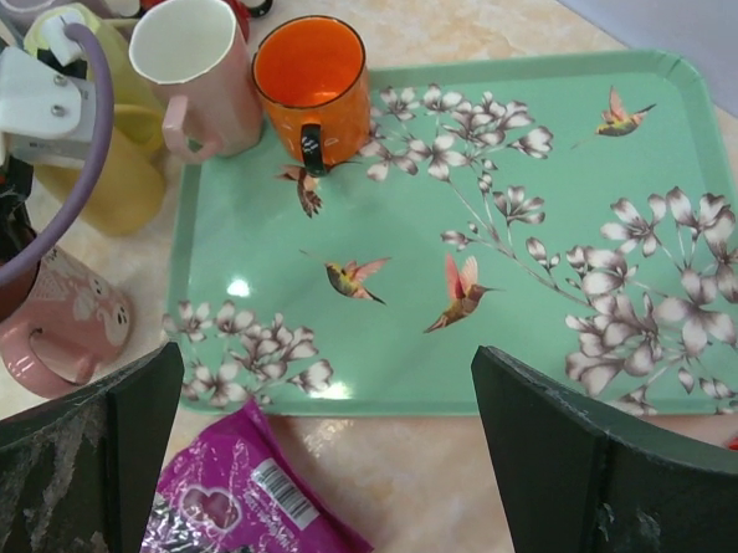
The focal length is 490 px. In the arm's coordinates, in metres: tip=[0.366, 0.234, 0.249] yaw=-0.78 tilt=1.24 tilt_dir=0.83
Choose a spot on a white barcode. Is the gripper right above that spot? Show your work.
White barcode: at (272, 480)
Going straight down, the gripper lands at: (361, 428)
Offset right in the picture ≈ -0.053 m
Offset up in the picture ≈ -0.036 m
Picture right, in the arm's axes = (cos(yaw), sin(yaw)) = (cos(-0.78), sin(-0.78)) = (0.711, -0.703)
Picture up, in the arm's axes = (-sin(yaw), cos(yaw)) = (0.703, 0.711)
Move = offset right × picture right + offset up × picture up = -0.053 × (0.711, -0.703) + (-0.036) × (0.703, 0.711) = (-0.063, 0.012) m
Target = tip + move = (0.366, 0.234) + (-0.063, 0.012) = (0.303, 0.246) m
Length of the move = √((-0.063)² + 0.012²) = 0.064 m
Lined up (within 0.02 m)? 0.064 ≥ 0.02, so no
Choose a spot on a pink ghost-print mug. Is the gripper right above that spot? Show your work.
Pink ghost-print mug: at (65, 328)
Going straight down, the gripper lands at: (361, 428)
Offset right in the picture ≈ -0.195 m
Offset up in the picture ≈ 0.058 m
Picture right, in the arm's axes = (cos(yaw), sin(yaw)) = (cos(-0.78), sin(-0.78)) = (0.711, -0.703)
Picture up, in the arm's axes = (-sin(yaw), cos(yaw)) = (0.703, 0.711)
Move = offset right × picture right + offset up × picture up = -0.195 × (0.711, -0.703) + 0.058 × (0.703, 0.711) = (-0.098, 0.178) m
Target = tip + move = (0.366, 0.234) + (-0.098, 0.178) = (0.268, 0.412) m
Length of the move = √((-0.098)² + 0.178²) = 0.203 m
Lined up (within 0.02 m)? 0.203 ≥ 0.02, so no
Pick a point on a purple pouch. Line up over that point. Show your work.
Purple pouch: at (236, 521)
Going straight down, the gripper lands at: (361, 428)
Offset right in the picture ≈ -0.074 m
Offset up in the picture ≈ -0.060 m
Picture right, in the arm's axes = (cos(yaw), sin(yaw)) = (cos(-0.78), sin(-0.78)) = (0.711, -0.703)
Picture up, in the arm's axes = (-sin(yaw), cos(yaw)) = (0.703, 0.711)
Move = offset right × picture right + offset up × picture up = -0.074 × (0.711, -0.703) + (-0.060) × (0.703, 0.711) = (-0.095, 0.009) m
Target = tip + move = (0.366, 0.234) + (-0.095, 0.009) = (0.271, 0.243) m
Length of the move = √((-0.095)² + 0.009²) = 0.095 m
Lined up already (within 0.02 m)? 0.095 ≥ 0.02, so no
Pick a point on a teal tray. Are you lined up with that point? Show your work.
Teal tray: at (601, 233)
Going straight down, the gripper lands at: (361, 428)
Offset right in the picture ≈ 0.194 m
Offset up in the picture ≈ 0.147 m
Picture right, in the arm's axes = (cos(yaw), sin(yaw)) = (cos(-0.78), sin(-0.78)) = (0.711, -0.703)
Picture up, in the arm's axes = (-sin(yaw), cos(yaw)) = (0.703, 0.711)
Move = offset right × picture right + offset up × picture up = 0.194 × (0.711, -0.703) + 0.147 × (0.703, 0.711) = (0.241, -0.032) m
Target = tip + move = (0.366, 0.234) + (0.241, -0.032) = (0.607, 0.202) m
Length of the move = √(0.241² + (-0.032)²) = 0.243 m
Lined up (within 0.02 m)? 0.243 ≥ 0.02, so no
